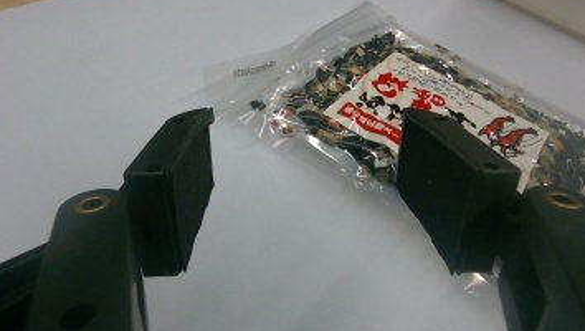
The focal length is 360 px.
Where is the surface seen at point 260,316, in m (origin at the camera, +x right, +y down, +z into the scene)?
(-0.014, 0.067, 0.160)

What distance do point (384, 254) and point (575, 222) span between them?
0.123 m

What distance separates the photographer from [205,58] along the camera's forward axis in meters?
0.268

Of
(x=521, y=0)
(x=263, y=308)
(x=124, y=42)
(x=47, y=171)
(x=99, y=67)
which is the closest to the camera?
(x=263, y=308)

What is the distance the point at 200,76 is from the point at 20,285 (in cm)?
20.9

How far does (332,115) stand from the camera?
22.7 cm

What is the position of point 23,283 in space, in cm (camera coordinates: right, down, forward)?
(-5.0, 2.2, 6.5)

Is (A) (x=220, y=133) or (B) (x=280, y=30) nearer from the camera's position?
(A) (x=220, y=133)

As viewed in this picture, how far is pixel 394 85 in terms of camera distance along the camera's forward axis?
252 millimetres

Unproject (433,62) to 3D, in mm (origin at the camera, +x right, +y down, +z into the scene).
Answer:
(111, -81, 280)

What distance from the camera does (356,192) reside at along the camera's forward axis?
8.20 inches

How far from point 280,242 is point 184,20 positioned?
21.6 centimetres

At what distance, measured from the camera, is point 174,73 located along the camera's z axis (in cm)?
25.4

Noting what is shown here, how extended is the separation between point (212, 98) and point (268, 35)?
91 millimetres

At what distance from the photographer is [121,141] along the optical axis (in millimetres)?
210

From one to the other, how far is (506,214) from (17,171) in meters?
0.225

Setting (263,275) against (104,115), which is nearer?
(263,275)

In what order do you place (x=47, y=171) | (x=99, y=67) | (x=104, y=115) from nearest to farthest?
(x=47, y=171) < (x=104, y=115) < (x=99, y=67)

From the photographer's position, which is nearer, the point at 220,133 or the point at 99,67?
the point at 220,133

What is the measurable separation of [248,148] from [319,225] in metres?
0.065

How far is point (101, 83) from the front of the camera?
240mm

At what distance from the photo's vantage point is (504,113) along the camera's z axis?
0.822ft

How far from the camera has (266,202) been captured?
0.197 metres
